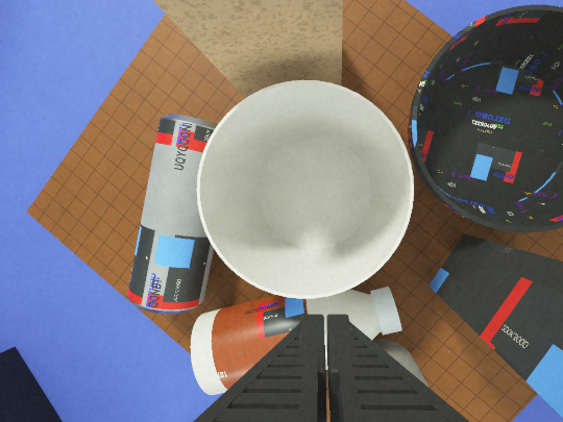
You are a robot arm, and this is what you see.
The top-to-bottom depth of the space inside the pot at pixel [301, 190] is 0.083 m.
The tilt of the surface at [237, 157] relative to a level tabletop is 83°.
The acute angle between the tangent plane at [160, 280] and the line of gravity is 78°.
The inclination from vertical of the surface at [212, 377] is 76°.
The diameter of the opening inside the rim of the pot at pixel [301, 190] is 0.107 m.
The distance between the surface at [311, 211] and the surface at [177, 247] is 0.097 m.
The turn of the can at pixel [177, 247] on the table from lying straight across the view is 78°.
